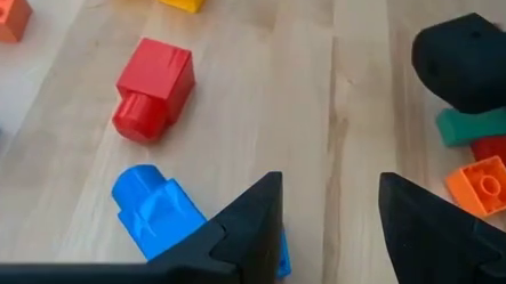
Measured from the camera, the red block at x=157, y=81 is 21.3 centimeters away.
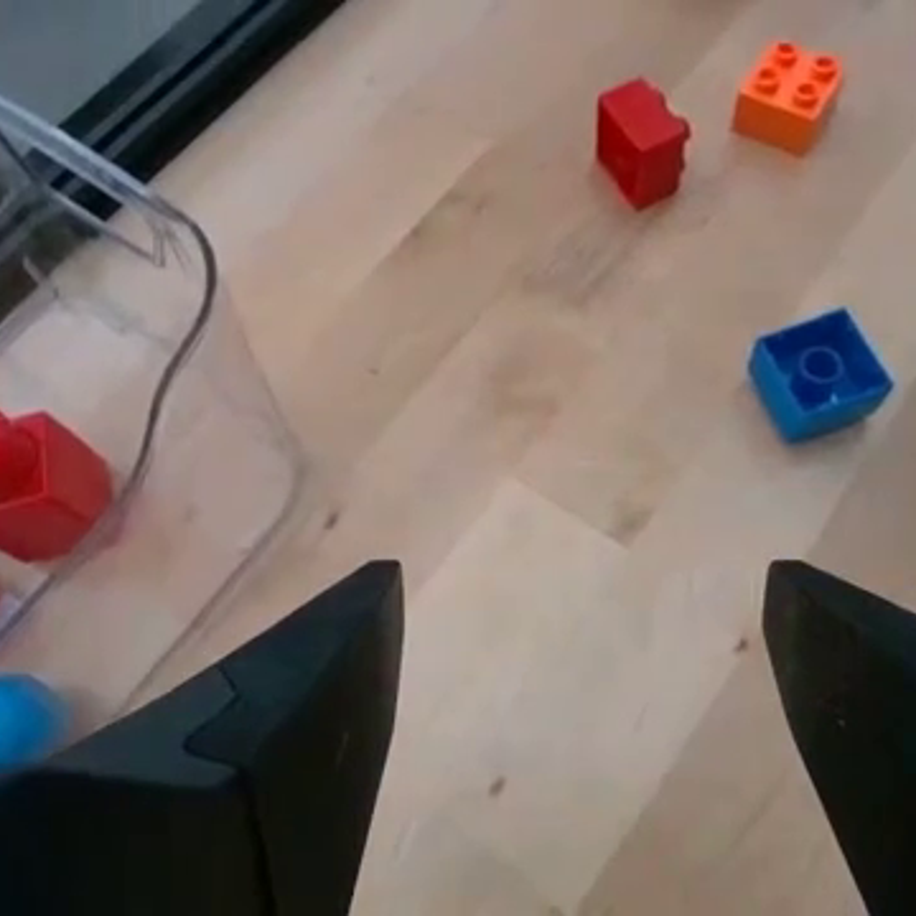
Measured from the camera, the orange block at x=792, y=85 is 31.2 centimeters away.
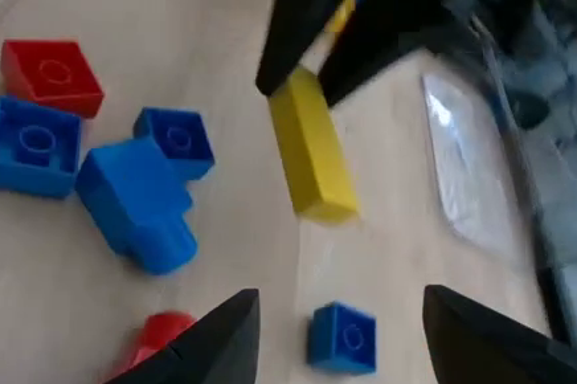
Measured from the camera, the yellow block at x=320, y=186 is 15.9 centimeters away.
